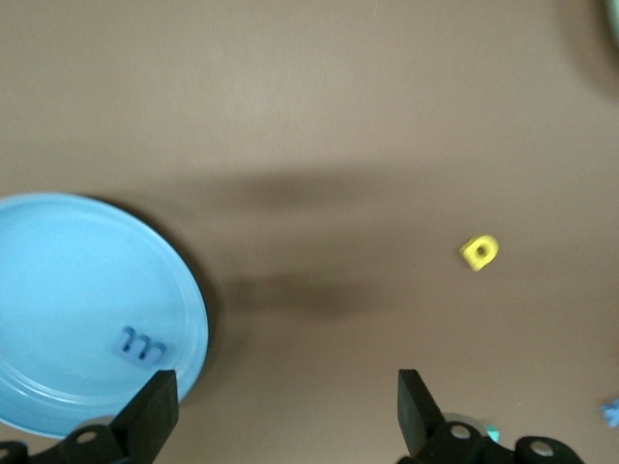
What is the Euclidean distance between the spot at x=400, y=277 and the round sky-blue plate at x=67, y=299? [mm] 267 millimetres
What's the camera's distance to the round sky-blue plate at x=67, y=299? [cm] 28.8 centimetres
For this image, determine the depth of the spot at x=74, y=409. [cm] 30.5 centimetres
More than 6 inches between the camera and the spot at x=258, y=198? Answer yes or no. yes
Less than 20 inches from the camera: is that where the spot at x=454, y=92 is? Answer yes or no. yes
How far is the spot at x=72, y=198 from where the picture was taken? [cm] 25.4 centimetres
